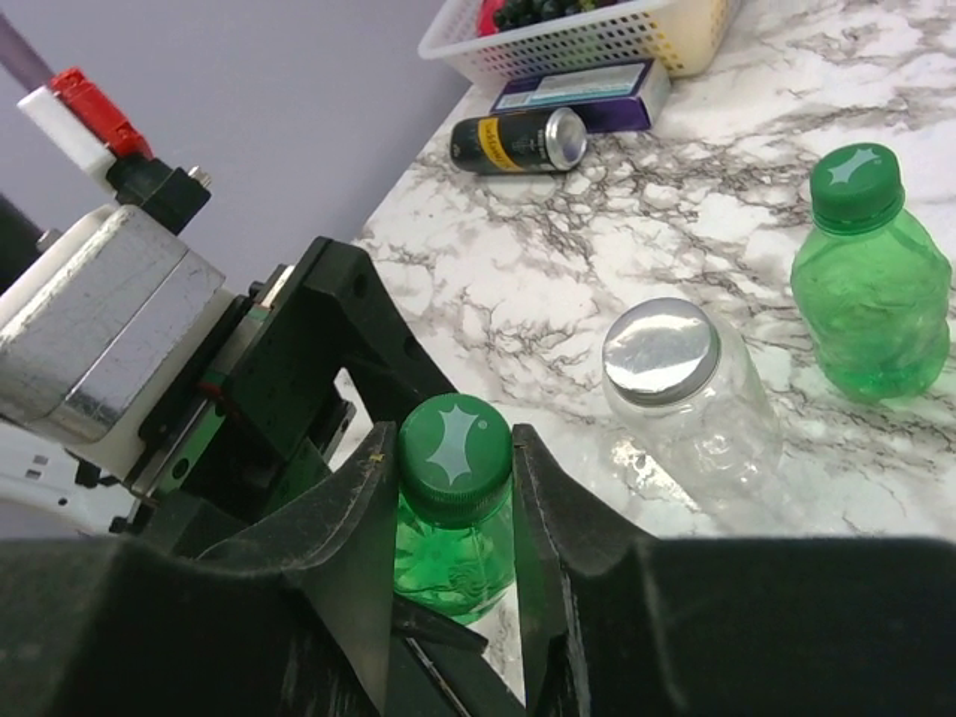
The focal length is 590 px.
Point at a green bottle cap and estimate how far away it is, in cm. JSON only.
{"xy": [453, 439], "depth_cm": 13.6}
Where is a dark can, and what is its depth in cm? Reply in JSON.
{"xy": [539, 141], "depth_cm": 54.0}
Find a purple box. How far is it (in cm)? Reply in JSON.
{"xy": [619, 97], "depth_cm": 52.1}
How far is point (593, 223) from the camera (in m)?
0.519
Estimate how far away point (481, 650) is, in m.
0.203
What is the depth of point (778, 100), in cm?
46.8
